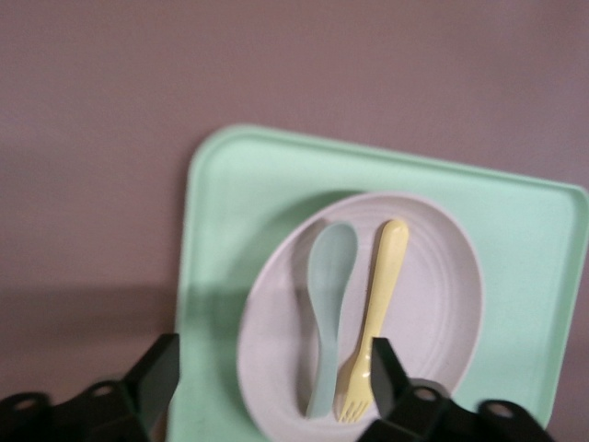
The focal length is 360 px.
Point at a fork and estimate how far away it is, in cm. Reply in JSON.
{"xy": [380, 304], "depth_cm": 24.7}
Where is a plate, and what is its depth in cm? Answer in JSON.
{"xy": [433, 304], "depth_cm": 27.7}
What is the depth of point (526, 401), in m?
0.351
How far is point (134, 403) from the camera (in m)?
0.112
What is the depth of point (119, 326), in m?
0.214
